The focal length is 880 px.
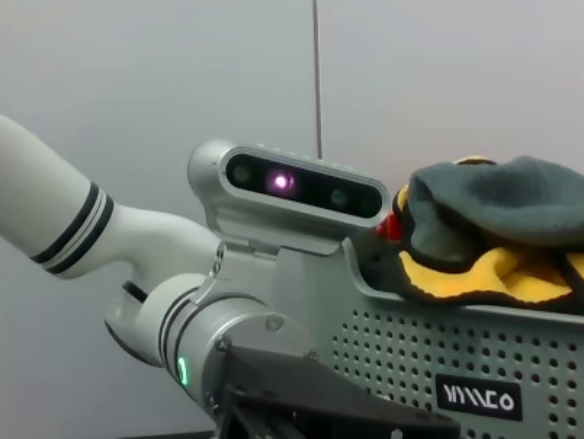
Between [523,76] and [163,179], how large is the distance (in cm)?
32.8

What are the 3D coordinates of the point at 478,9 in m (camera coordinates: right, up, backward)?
(0.160, 0.180, -0.777)

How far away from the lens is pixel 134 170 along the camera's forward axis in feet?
2.47

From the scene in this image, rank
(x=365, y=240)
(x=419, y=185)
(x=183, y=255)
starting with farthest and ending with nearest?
(x=365, y=240), (x=419, y=185), (x=183, y=255)

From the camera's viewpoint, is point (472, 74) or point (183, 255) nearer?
point (183, 255)

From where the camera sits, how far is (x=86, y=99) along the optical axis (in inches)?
29.06

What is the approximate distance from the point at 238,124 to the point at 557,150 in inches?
11.29

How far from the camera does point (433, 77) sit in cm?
78.0

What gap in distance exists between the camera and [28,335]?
0.76 metres

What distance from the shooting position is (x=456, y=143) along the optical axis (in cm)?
79.1

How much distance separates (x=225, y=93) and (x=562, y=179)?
0.30 metres

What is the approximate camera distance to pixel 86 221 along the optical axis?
47.7 cm

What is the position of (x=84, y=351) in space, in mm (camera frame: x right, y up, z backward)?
(-183, -116, -768)

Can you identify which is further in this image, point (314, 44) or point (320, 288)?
point (314, 44)

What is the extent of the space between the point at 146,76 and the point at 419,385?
1.178 ft

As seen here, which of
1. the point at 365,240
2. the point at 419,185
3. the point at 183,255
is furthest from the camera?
the point at 365,240

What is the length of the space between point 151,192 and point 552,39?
37.4 cm

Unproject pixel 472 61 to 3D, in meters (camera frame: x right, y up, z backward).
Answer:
(0.157, 0.137, -0.783)

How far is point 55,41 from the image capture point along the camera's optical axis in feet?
2.39

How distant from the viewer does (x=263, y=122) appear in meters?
0.76

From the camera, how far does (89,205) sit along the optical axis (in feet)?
1.58

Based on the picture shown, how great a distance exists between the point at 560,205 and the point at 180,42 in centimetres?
35.4
